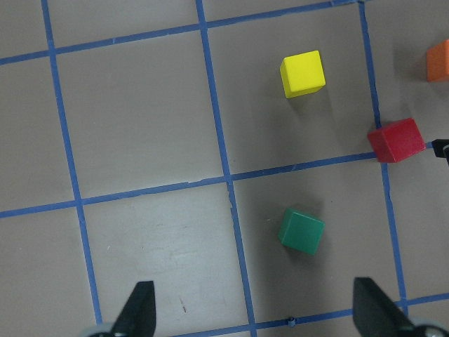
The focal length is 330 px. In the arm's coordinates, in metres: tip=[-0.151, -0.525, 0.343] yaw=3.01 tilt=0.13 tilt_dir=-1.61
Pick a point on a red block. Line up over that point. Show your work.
Red block: at (398, 140)
Where the gripper would land: (239, 209)
Gap right in the picture ≈ 0.221 m
Gap up in the picture ≈ 0.099 m
Picture right, in the arm's axes = (cos(yaw), sin(yaw)) = (cos(3.01), sin(3.01)) = (-0.991, 0.131)
Picture up, in the arm's axes = (-sin(yaw), cos(yaw)) = (-0.131, -0.991)
Move = gap right × picture right + gap up × picture up = 0.221 × (-0.991, 0.131) + 0.099 × (-0.131, -0.991) = (-0.232, -0.069) m
New position = tip + move = (-0.151, -0.525) + (-0.232, -0.069) = (-0.383, -0.594) m
Length of the move = √((-0.232)² + (-0.069)²) = 0.242 m
Lined up to begin with (within 0.02 m)? 0.242 ≥ 0.02, so no
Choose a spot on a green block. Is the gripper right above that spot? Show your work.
Green block: at (302, 229)
Where the gripper would land: (239, 209)
Gap right in the picture ≈ 0.087 m
Gap up in the picture ≈ -0.024 m
Picture right, in the arm's axes = (cos(yaw), sin(yaw)) = (cos(3.01), sin(3.01)) = (-0.991, 0.131)
Picture up, in the arm's axes = (-sin(yaw), cos(yaw)) = (-0.131, -0.991)
Move = gap right × picture right + gap up × picture up = 0.087 × (-0.991, 0.131) + (-0.024) × (-0.131, -0.991) = (-0.083, 0.035) m
New position = tip + move = (-0.151, -0.525) + (-0.083, 0.035) = (-0.234, -0.490) m
Length of the move = √((-0.083)² + 0.035²) = 0.090 m
Lined up (within 0.02 m)? 0.090 ≥ 0.02, so no
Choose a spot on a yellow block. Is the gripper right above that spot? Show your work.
Yellow block: at (302, 70)
Where the gripper would land: (239, 209)
Gap right in the picture ≈ 0.090 m
Gap up in the picture ≈ 0.198 m
Picture right, in the arm's axes = (cos(yaw), sin(yaw)) = (cos(3.01), sin(3.01)) = (-0.991, 0.131)
Picture up, in the arm's axes = (-sin(yaw), cos(yaw)) = (-0.131, -0.991)
Move = gap right × picture right + gap up × picture up = 0.090 × (-0.991, 0.131) + 0.198 × (-0.131, -0.991) = (-0.115, -0.184) m
New position = tip + move = (-0.151, -0.525) + (-0.115, -0.184) = (-0.266, -0.709) m
Length of the move = √((-0.115)² + (-0.184)²) = 0.217 m
Lined up (within 0.02 m)? 0.217 ≥ 0.02, so no
